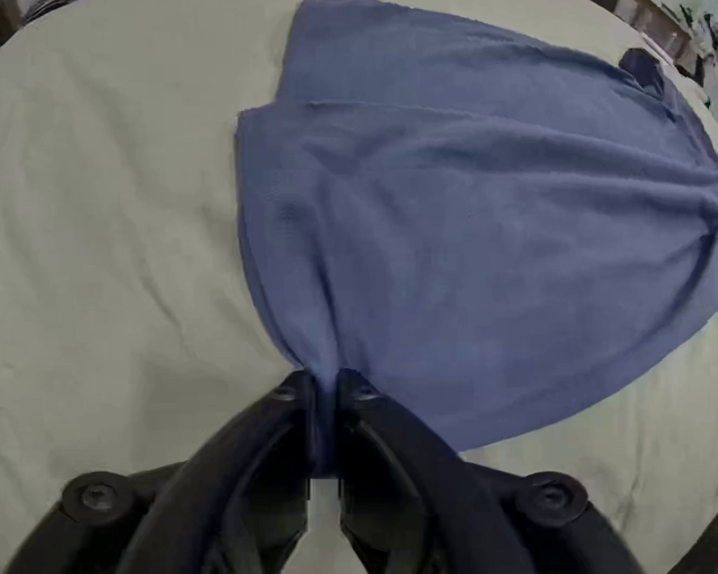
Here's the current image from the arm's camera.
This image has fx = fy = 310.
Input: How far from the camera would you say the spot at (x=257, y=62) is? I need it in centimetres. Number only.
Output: 16.3
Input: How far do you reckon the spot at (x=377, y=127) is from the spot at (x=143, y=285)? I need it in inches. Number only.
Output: 6.3
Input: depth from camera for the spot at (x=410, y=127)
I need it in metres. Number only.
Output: 0.176
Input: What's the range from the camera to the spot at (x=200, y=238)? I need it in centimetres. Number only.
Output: 12.4
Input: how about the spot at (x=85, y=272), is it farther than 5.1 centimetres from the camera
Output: yes
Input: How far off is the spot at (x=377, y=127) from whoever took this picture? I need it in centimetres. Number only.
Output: 17.4
